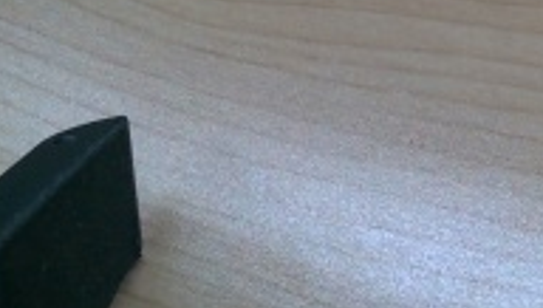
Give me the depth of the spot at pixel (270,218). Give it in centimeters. Approximately 13.3 cm.
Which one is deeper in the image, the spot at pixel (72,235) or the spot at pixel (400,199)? The spot at pixel (400,199).
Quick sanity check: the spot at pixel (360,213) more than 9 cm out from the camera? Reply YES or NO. YES.
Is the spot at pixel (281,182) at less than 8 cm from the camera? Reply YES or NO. NO.
